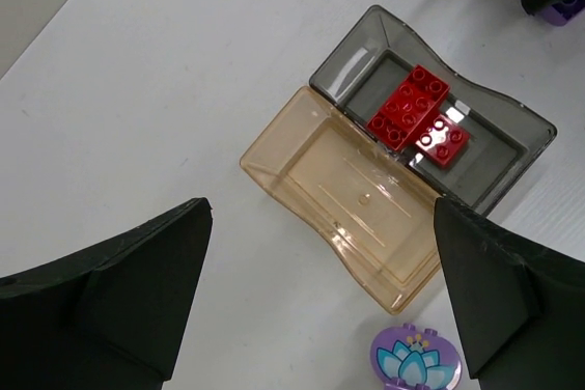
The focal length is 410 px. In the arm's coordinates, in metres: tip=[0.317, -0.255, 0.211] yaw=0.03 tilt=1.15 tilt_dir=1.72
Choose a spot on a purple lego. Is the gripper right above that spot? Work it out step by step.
Purple lego: at (558, 14)
Where the gripper would land: (392, 236)
Error right in the image ~ 0.138 m
Error up in the image ~ 0.161 m
Image right, in the arm's axes = (cos(yaw), sin(yaw)) = (cos(0.03), sin(0.03)) = (1.000, 0.030)
Image up, in the arm's axes = (-sin(yaw), cos(yaw)) = (-0.030, 1.000)
Move = error right * image right + error up * image up = 0.138 * (1.000, 0.030) + 0.161 * (-0.030, 1.000) = (0.133, 0.165) m
New position = tip + move = (0.317, -0.255) + (0.133, 0.165) = (0.450, -0.090) m
Length of the move = sqrt(0.133**2 + 0.165**2) = 0.212 m
Lined up (within 0.02 m)? 0.212 >= 0.02, so no
